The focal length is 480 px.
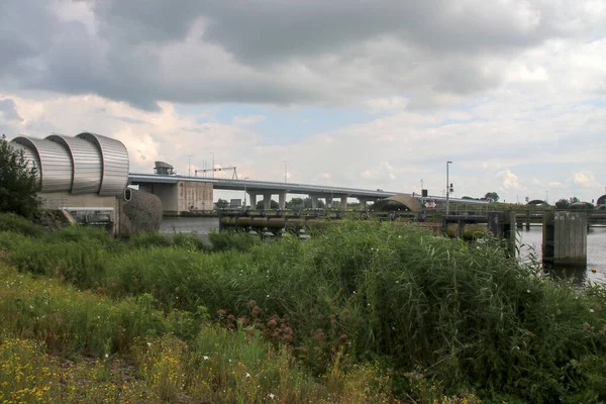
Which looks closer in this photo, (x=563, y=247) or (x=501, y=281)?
(x=501, y=281)

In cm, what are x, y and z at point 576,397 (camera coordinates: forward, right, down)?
(566, 325, 232)

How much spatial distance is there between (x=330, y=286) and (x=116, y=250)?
401 inches

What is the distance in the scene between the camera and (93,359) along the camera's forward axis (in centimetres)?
549

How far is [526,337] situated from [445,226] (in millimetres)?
30685

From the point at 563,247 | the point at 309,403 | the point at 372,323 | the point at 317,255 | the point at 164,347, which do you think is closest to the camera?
the point at 309,403

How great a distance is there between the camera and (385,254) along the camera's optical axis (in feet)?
24.5

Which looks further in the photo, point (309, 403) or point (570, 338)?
point (570, 338)

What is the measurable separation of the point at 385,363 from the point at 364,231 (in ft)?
11.0

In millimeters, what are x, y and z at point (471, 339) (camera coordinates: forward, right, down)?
(6109, 2157, 1769)

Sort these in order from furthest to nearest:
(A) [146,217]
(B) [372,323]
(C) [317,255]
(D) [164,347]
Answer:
(A) [146,217]
(C) [317,255]
(B) [372,323]
(D) [164,347]

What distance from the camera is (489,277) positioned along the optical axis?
6.54 m

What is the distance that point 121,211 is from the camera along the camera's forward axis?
57.9 metres

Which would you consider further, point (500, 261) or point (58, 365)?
point (500, 261)

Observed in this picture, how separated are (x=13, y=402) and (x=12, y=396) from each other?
0.10 m

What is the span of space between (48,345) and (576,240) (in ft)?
105

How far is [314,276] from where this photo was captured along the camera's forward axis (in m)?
8.34

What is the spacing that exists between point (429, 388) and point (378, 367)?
2.22 ft

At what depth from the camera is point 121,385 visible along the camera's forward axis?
4.58 meters

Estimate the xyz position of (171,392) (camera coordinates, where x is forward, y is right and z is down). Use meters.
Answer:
(4.39, -1.21, 1.75)

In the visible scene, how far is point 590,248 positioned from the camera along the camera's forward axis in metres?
40.3

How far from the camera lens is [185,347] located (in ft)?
18.4

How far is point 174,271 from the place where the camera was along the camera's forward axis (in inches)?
398
